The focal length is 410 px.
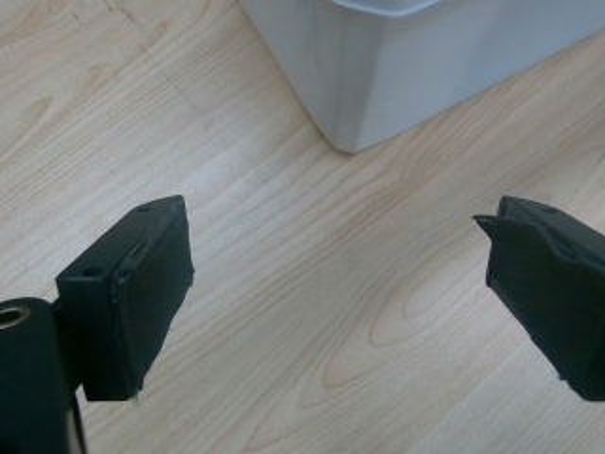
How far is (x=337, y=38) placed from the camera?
0.15 metres

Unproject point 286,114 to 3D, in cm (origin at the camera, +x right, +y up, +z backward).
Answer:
(-0.9, 6.5, -23.7)

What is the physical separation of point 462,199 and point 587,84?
0.11 meters

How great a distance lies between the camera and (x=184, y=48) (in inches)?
9.89

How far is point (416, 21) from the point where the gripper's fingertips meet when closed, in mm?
81

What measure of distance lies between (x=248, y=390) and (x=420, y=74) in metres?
0.16

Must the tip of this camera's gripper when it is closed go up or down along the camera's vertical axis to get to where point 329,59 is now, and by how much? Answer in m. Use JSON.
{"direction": "up", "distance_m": 0.068}

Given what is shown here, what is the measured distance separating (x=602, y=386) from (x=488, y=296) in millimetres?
139

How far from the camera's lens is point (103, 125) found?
0.781ft

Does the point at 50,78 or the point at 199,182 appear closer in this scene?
the point at 199,182

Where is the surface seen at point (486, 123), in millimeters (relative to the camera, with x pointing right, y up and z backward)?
(106, 59, -232)

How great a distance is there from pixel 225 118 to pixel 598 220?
212 millimetres

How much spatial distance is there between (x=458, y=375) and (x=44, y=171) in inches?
9.67

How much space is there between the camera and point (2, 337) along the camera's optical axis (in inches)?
2.53

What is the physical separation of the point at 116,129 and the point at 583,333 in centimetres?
24.0

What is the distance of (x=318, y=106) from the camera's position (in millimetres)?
208

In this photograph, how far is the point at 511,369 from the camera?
0.20 m

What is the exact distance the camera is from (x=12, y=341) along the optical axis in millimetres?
64

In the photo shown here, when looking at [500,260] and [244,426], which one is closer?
[500,260]

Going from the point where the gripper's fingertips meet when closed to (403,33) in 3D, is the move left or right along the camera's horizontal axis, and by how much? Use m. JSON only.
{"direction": "right", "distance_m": 0.023}

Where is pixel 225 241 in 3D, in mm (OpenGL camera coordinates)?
(-40, -7, -218)

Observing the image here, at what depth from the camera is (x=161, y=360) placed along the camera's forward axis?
0.20 meters

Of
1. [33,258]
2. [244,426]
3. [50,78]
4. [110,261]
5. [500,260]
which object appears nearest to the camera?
[110,261]

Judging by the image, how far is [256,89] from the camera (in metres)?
0.24

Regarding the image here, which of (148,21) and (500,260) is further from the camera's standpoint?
(148,21)

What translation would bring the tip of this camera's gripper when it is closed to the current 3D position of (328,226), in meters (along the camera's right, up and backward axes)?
(0.002, 0.003, -0.107)

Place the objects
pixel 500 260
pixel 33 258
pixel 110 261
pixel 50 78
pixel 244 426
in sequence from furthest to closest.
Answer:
1. pixel 50 78
2. pixel 33 258
3. pixel 244 426
4. pixel 500 260
5. pixel 110 261
